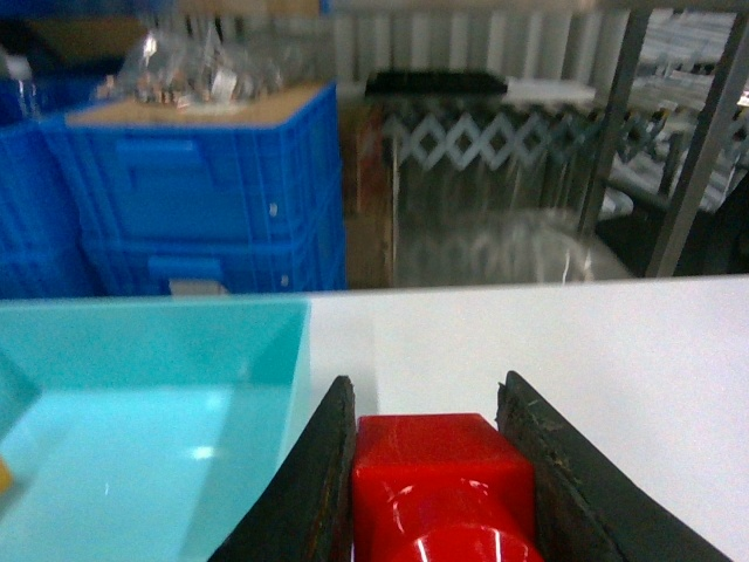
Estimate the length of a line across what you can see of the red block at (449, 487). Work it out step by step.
True span: about 3.0 cm
Endpoints: (352, 487), (534, 487)
Span in the image = 534 - 352 = 182 px
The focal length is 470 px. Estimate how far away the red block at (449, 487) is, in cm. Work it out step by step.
Depth = focal length * true span / span in the image = 470 * 3.0 / 182 = 7.7 cm
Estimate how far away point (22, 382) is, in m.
0.455
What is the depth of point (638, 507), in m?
0.066
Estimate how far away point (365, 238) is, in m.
1.082
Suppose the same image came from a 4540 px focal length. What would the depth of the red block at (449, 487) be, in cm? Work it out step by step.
Depth = focal length * true span / span in the image = 4540 * 3.0 / 182 = 74.8 cm
